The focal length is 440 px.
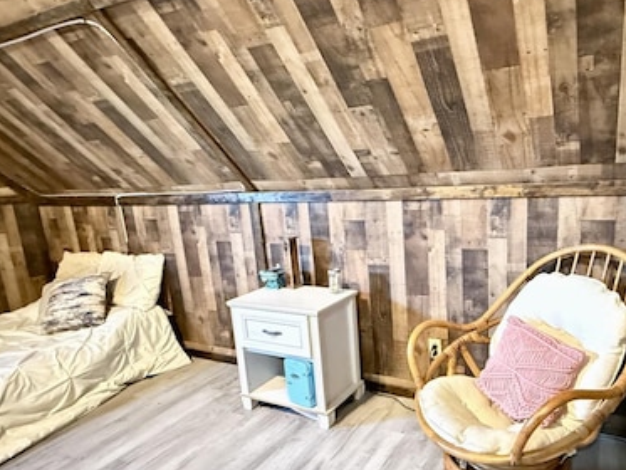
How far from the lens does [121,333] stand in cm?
318

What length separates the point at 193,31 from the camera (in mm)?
2043

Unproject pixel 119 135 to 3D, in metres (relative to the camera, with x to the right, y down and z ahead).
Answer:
(-1.13, -0.59, 2.98)

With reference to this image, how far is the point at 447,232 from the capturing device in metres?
2.26

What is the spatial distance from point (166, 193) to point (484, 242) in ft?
7.60

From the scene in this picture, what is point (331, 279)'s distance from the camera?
2603 mm

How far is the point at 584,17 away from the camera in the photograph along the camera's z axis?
1.38 m

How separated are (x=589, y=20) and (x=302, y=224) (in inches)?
72.9

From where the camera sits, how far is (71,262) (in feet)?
12.9

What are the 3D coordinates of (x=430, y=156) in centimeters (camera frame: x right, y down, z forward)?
(59, -38, 212)

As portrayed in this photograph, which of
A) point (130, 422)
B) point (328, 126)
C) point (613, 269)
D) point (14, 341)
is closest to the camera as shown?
point (613, 269)

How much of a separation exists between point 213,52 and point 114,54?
56 cm

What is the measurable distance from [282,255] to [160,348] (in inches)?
47.3

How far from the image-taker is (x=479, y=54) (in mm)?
1621

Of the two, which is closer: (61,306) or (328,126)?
(328,126)

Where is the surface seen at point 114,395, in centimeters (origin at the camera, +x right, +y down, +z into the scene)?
(-123, 104, 299)

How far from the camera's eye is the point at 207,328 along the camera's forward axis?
3.46 m

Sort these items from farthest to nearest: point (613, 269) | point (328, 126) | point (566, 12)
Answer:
point (328, 126) → point (613, 269) → point (566, 12)

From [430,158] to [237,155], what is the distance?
1.16 m

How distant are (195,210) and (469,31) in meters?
2.29

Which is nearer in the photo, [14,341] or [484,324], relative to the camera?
[484,324]

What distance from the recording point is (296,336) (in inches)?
92.3

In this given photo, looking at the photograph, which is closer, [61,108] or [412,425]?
[412,425]
